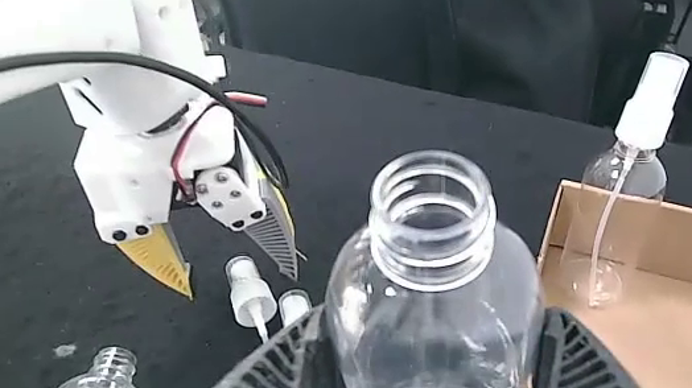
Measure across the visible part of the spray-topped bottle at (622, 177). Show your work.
True size ≈ 4.0 cm
Edges: (588, 166), (663, 191)
Size in pixels = √((663 − 588)² + (191 − 166)²) = 79 px
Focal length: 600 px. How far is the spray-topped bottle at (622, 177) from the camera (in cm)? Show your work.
Distance = focal length × true size / size in pixels = 600 × 4.0 / 79 = 30.4 cm
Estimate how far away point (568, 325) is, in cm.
12.0
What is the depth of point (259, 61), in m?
0.52
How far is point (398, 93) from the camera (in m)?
0.48
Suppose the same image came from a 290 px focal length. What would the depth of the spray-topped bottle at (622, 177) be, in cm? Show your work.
Distance = focal length × true size / size in pixels = 290 × 4.0 / 79 = 14.7 cm
